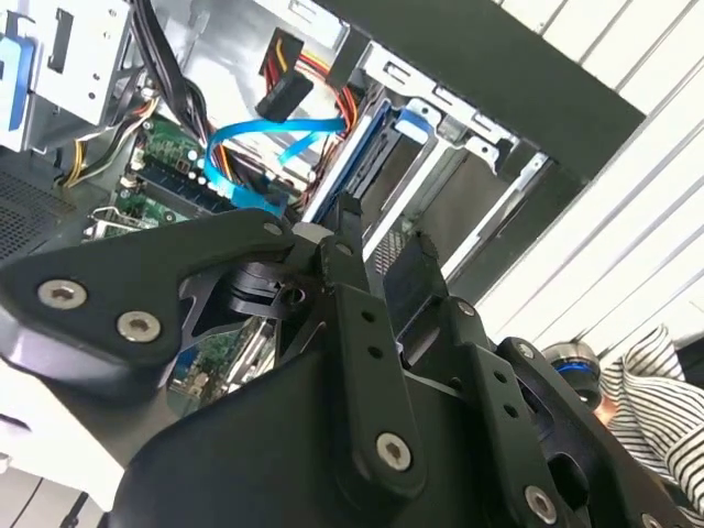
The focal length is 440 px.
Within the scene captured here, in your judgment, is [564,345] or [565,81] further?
[564,345]

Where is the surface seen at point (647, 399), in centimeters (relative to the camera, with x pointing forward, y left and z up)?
(70.9, -48.9, -22.7)

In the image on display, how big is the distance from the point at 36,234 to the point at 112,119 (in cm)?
11.2

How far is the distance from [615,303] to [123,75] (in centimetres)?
48.0

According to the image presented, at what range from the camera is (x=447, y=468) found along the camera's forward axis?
2.85 inches

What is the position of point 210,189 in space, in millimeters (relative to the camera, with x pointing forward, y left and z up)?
(376, 120, 62)

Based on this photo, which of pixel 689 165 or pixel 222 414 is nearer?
pixel 222 414

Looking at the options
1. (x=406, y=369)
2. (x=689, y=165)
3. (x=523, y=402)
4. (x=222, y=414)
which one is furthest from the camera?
(x=689, y=165)

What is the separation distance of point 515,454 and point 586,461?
0.030 metres

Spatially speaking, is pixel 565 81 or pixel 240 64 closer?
pixel 565 81

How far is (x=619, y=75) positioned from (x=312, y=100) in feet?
0.801

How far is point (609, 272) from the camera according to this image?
0.428 m

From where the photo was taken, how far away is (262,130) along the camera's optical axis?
9.89 inches

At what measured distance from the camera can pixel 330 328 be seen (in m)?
0.088

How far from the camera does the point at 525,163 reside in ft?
0.677

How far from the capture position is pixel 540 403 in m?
0.105

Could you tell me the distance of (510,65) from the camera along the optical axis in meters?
0.181

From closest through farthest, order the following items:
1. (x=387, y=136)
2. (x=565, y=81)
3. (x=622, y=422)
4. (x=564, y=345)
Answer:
(x=565, y=81) → (x=387, y=136) → (x=564, y=345) → (x=622, y=422)

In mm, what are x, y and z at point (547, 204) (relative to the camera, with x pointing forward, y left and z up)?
(211, -96, 28)

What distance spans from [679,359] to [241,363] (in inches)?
26.33

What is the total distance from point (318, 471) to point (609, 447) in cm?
6.6

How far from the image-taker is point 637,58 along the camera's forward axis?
33.5 centimetres

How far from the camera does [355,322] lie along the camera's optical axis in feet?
0.281
